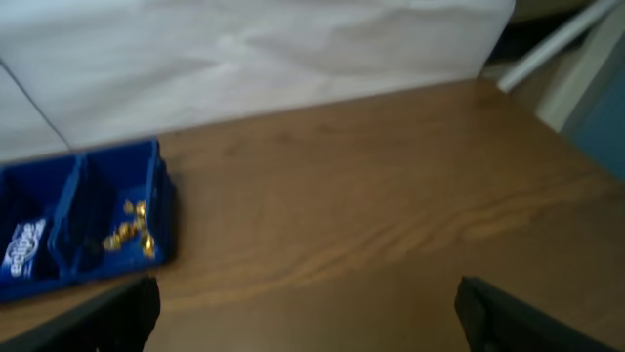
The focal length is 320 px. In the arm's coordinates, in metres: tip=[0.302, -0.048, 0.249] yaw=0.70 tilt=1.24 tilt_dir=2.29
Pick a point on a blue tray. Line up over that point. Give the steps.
Blue tray: pixel (72, 190)
Going straight down, the gripper lands: below the picture
Error right in the picture ≈ -0.290 m
Error up in the picture ≈ 0.190 m
Picture right, in the arm's axes = (cos(yaw), sin(yaw)) = (cos(0.70), sin(0.70)) = (0.765, 0.644)
Picture up, in the arm's axes = (-sin(yaw), cos(yaw)) = (-0.644, 0.765)
Move = error right · picture right + error up · picture up = -0.290 · (0.765, 0.644) + 0.190 · (-0.644, 0.765) = (-0.344, -0.041) m
Goal = tip + move = (0.302, -0.048) + (-0.344, -0.041) = (-0.042, -0.089) m
Length of the move = √((-0.344)² + (-0.041)²) = 0.346 m
Lined up already (within 0.02 m)? 0.346 ≥ 0.02, so no
